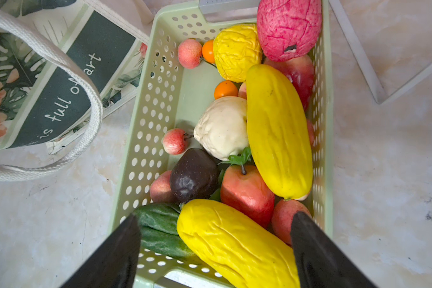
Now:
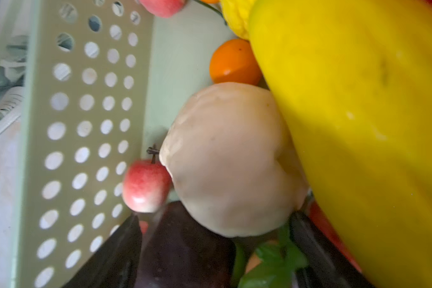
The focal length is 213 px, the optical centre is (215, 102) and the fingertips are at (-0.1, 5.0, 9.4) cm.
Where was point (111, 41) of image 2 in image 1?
[166, 77]
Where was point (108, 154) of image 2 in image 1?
[159, 130]
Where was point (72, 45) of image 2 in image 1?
[154, 76]
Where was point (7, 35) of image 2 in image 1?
[120, 73]
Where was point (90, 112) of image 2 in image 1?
[155, 106]
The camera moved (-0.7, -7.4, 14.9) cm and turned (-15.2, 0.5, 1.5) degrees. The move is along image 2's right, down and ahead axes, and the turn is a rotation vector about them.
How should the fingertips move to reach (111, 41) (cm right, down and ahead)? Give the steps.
Match in image 1: (166, 77)
Lens distortion: small
With the camera's turn undone = (166, 77) rotated by (15.2, -0.5, -1.5) degrees = (159, 18)
Parallax in x = 159 - 111 = 48 px
Pixels from centre = 159 - 215 = -56 px
Depth = (focal length × move right - pixels from centre × move ahead) / parallax = (213 × (-0.7) - (-56) × 14.9) / 48 = (-149.1 - (-834.4)) / 48 = 685.3 / 48 = 14.3 cm
Right of the camera ≈ -6.9 cm
Down from the camera ≈ -3.8 cm
From the fingertips = (right, down, depth) - fingertips = (-6.9, -3.8, 14.3) - (-0.1, 5.0, 9.4) = (-6.8, -8.8, 4.9) cm
Would closing now pinch that exact spot? no
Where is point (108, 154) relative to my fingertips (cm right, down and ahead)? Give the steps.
Match in image 1: (159, 130)
Lens distortion: small
With the camera's turn undone = (159, 130) rotated by (15.2, -0.5, -1.5) degrees = (157, 75)
Parallax in y = 75 - 154 = -79 px
Pixels from centre = 75 - 102 = -27 px
Depth = (focal length × move down - pixels from centre × move ahead) / parallax = (213 × (-7.4) - (-27) × 14.9) / (-79) = (-1576.2 - (-402.3)) / (-79) = -1173.9 / (-79) = 14.9 cm
Right of the camera ≈ -7.4 cm
Down from the camera ≈ 3.4 cm
From the fingertips = (right, down, depth) - fingertips = (-7.4, 3.4, 14.9) - (-0.1, 5.0, 9.4) = (-7.3, -1.6, 5.5) cm
Would closing now pinch that exact spot? no
